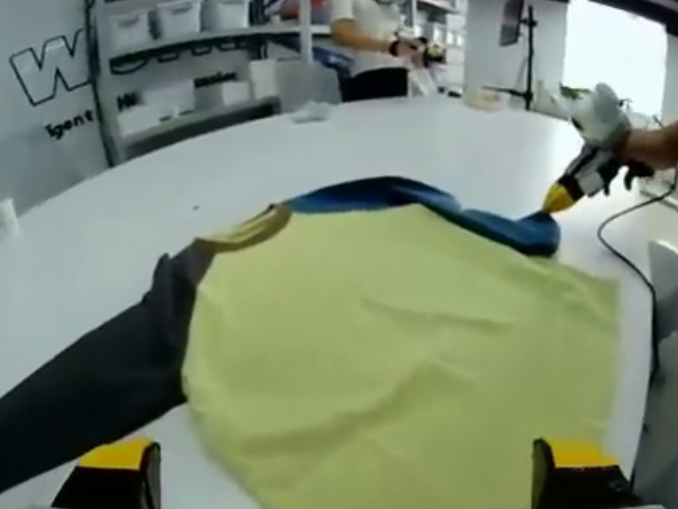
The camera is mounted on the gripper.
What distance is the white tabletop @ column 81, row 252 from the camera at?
39.8 cm.
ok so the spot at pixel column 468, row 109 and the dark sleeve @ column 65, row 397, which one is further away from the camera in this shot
The spot at pixel column 468, row 109.
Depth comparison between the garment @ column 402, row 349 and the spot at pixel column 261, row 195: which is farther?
The spot at pixel column 261, row 195.
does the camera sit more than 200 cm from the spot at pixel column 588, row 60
Yes.
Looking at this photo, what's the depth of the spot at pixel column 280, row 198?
48.8 cm.
